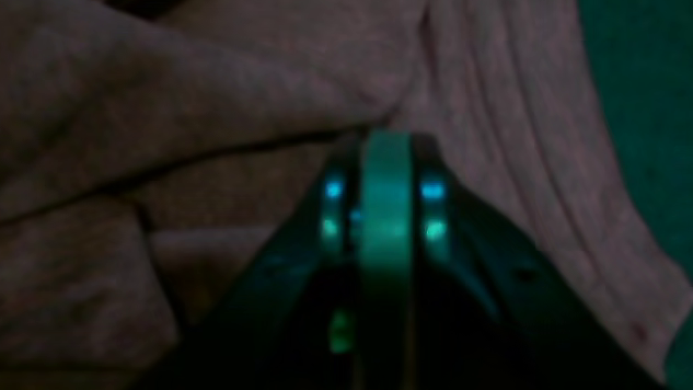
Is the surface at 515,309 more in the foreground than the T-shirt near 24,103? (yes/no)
Yes

